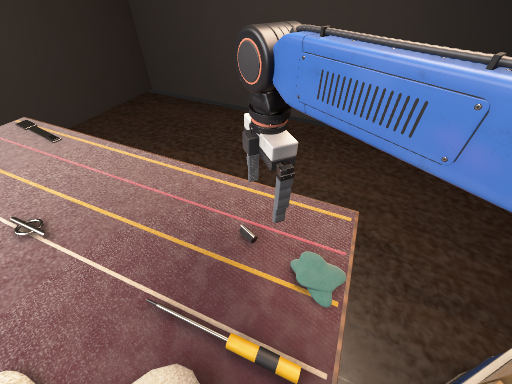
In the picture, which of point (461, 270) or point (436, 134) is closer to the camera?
point (436, 134)

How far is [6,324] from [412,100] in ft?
2.573

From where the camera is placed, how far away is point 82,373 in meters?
0.429

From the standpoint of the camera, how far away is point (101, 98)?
2783mm

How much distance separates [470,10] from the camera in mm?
1786

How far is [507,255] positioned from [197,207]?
6.316 ft

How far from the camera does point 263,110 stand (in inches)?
14.33

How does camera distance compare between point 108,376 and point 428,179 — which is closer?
point 108,376

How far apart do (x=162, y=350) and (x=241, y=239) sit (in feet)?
0.977

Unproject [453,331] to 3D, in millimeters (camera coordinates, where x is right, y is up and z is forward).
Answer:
(959, -677, 1147)

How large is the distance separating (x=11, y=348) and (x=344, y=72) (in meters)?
0.731

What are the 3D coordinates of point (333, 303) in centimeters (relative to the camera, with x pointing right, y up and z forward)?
(17.3, -24.9, 52.8)

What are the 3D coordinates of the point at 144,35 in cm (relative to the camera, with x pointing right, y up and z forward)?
(-139.3, 195.5, 295.3)

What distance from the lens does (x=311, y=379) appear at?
42.9 cm

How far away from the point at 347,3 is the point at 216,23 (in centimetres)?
132.7

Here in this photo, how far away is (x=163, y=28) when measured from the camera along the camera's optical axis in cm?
280.2

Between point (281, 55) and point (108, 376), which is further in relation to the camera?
point (108, 376)

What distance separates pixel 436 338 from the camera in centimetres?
112.4

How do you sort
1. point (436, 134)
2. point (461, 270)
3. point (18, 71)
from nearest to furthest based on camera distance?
point (436, 134), point (461, 270), point (18, 71)

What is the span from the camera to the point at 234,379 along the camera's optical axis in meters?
0.427

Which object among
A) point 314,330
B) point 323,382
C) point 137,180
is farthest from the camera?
point 137,180

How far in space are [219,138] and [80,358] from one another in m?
2.182

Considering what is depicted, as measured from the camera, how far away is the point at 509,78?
0.477ft
